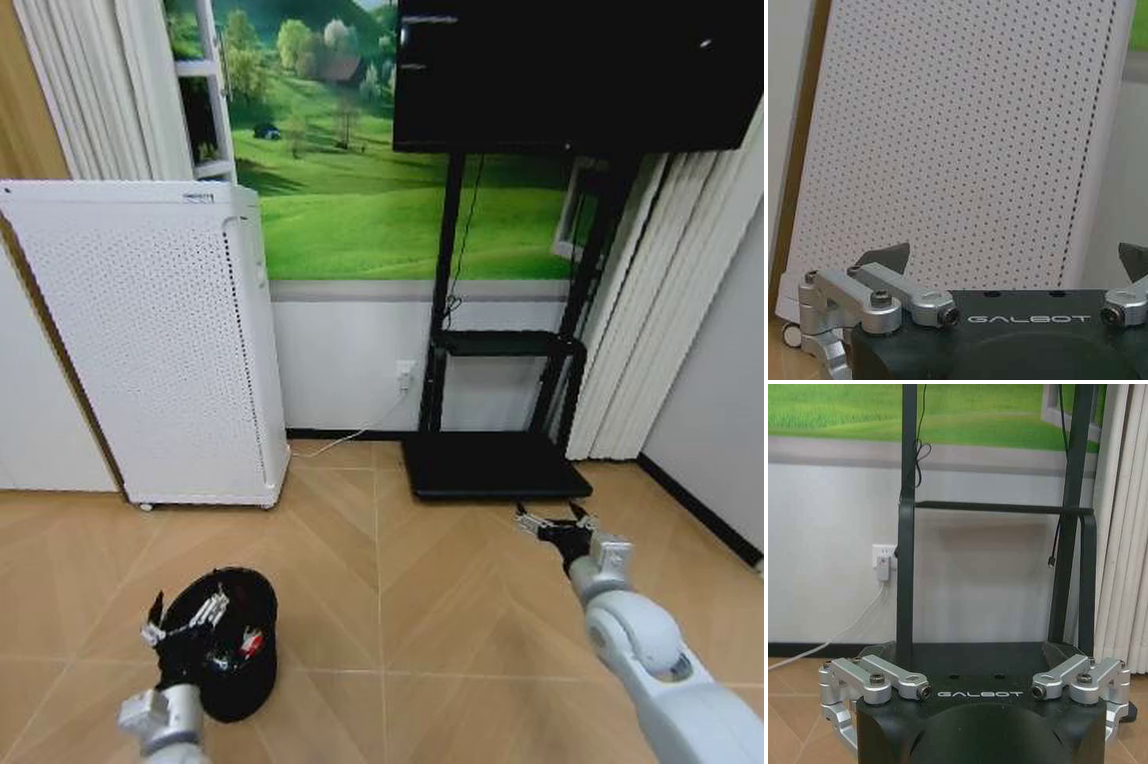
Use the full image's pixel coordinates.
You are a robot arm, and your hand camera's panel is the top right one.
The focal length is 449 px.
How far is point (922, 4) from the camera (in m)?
0.796
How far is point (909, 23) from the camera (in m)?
0.803
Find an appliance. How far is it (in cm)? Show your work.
Position in the image: (980, 75)
Opposite edges: (822, 69), (1109, 120)
Size in the image = √((1109 - 822)² + (120 - 69)²) = 291 px
True size ≈ 54.1 cm
Distance from the camera = focal length × true size / size in the image = 449 × 54.1 / 291 = 83.5 cm
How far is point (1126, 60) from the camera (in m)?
1.184
